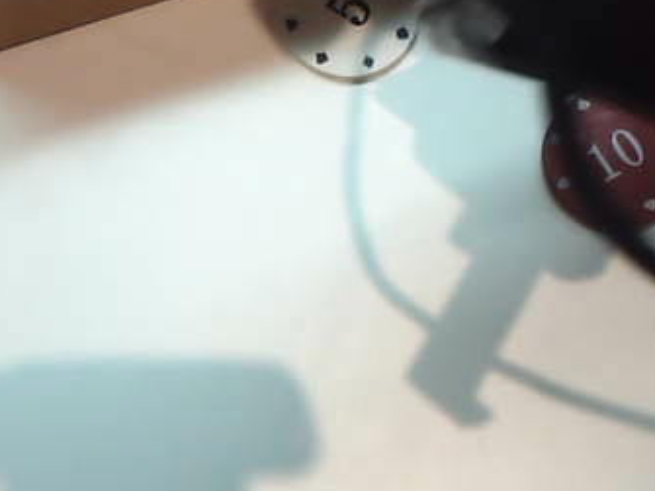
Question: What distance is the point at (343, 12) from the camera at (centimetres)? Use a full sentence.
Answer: The point at (343, 12) sits 24.5cm from the camera.

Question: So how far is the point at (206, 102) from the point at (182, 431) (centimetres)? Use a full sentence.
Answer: The distance separating the point at (206, 102) and the point at (182, 431) is roughly 8.6cm.

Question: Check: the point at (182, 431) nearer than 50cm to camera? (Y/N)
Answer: Y

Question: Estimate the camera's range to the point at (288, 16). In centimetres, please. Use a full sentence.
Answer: The range from the camera to the point at (288, 16) is 24.5cm.

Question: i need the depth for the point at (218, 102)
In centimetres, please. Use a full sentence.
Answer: As far as I can tell, the point at (218, 102) is 23.8cm from the camera.

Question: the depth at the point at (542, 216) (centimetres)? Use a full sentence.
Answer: Relative to the camera, the point at (542, 216) sits at a depth of 23.1cm.

